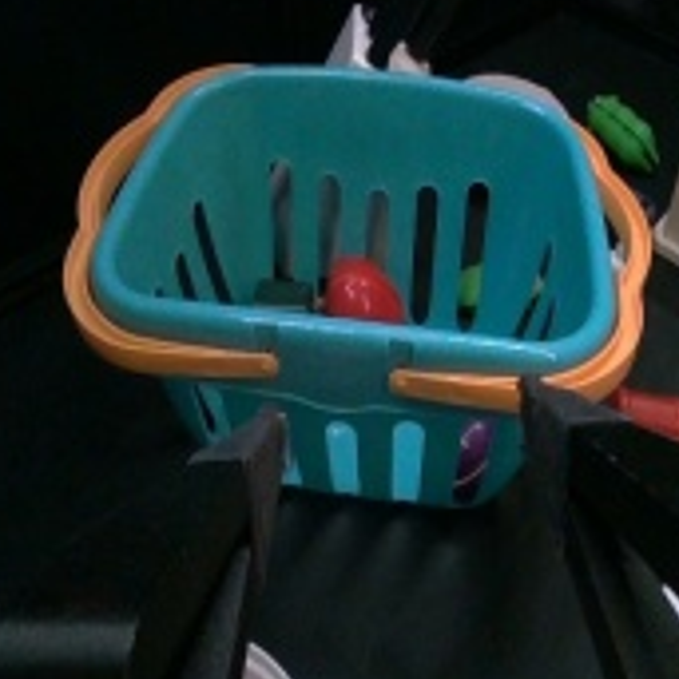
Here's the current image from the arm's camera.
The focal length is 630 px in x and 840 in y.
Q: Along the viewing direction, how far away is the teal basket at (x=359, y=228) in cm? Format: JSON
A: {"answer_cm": 41.2}
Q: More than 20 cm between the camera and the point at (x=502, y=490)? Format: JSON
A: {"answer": true}
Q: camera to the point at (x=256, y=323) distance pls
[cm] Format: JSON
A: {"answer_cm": 25.5}
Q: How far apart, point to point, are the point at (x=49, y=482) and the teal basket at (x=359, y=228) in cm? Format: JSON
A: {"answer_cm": 22.0}
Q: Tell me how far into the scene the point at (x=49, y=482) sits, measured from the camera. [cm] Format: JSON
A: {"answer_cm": 37.8}
